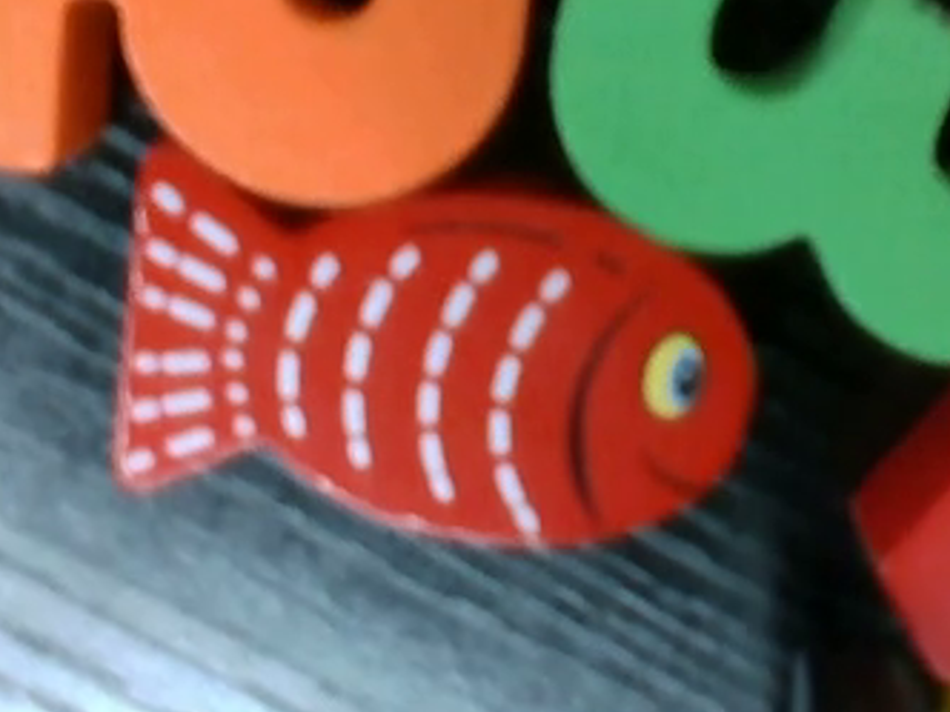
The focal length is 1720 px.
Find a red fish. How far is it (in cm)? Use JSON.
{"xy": [430, 364], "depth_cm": 11.0}
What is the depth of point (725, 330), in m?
0.111
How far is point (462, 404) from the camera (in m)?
0.111
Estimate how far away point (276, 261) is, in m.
0.109
